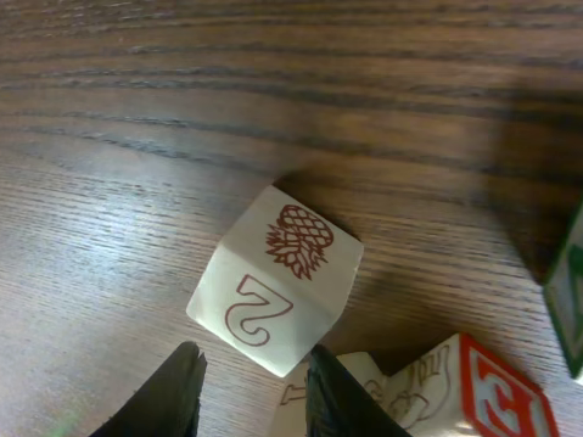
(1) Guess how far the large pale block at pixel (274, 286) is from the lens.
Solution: Estimated at 88 mm.
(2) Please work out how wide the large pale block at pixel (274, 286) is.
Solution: Approximately 30 mm.
